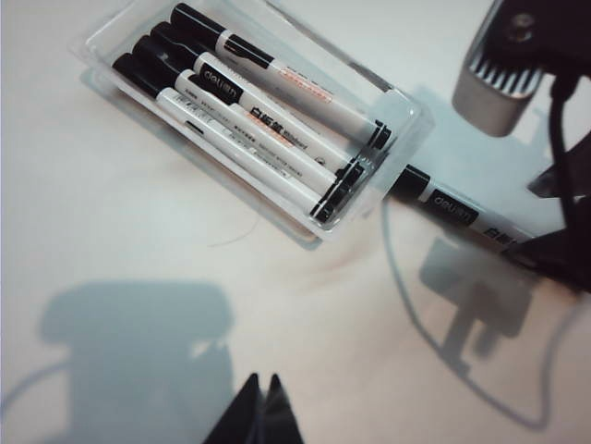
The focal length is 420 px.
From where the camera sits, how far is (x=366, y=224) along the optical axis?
24.0cm

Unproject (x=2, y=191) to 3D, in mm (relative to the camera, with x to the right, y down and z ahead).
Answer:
(-153, -16, 213)

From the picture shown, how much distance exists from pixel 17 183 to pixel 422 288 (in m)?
0.221

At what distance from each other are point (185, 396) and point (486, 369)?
154 millimetres

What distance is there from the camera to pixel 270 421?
8.3 cm

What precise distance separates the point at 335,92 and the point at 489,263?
0.140 meters

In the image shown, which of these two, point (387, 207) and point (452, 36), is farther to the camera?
point (452, 36)

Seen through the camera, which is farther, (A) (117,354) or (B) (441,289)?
(B) (441,289)

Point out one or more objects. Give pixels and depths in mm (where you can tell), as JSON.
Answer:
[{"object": "clear packaging box", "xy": [406, 105]}, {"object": "loose marker", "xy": [434, 196], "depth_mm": 238}]

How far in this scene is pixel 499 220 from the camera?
0.237 metres

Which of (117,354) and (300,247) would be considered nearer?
(117,354)

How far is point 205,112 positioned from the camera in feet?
0.736

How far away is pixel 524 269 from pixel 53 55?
0.985 ft

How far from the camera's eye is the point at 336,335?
217 millimetres

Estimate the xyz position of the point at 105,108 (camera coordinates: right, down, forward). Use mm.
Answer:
(-111, -64, 238)

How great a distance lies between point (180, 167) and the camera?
0.233m

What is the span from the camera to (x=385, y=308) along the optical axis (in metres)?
0.225

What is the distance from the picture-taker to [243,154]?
22.0 cm
